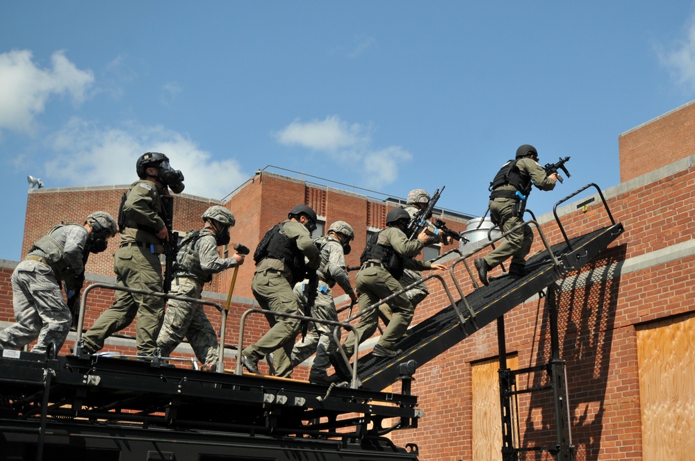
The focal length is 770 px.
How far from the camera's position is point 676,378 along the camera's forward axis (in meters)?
11.1

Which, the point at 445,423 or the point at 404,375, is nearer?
the point at 404,375

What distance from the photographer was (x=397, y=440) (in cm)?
1644

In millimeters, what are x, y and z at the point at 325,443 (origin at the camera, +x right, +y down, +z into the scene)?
(-210, 2047, 7398)

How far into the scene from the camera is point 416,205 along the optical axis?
38.5 ft

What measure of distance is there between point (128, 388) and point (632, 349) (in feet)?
27.2

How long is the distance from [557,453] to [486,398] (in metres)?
3.06

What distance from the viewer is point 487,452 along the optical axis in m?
14.0

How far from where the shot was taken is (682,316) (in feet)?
37.4

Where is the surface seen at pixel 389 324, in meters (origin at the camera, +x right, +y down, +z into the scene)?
(0.53, 1.18, 9.71)

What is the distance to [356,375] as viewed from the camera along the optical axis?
314 inches

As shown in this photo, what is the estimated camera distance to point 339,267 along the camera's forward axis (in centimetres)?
1084

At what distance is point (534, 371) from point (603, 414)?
1251mm

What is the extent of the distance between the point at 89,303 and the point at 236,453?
35.8ft

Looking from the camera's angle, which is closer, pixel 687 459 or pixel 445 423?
pixel 687 459

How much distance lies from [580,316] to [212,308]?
882 centimetres

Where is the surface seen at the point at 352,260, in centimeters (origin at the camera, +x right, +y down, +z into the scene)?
(24, 158, 4122)

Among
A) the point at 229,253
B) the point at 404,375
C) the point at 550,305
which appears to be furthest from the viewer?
the point at 229,253

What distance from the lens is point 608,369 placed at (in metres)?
12.2

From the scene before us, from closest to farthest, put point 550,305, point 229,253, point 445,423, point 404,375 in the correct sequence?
point 404,375 → point 550,305 → point 445,423 → point 229,253

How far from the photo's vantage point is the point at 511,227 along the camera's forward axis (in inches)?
462

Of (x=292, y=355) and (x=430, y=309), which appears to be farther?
(x=430, y=309)

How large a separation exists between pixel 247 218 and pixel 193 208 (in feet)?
13.4
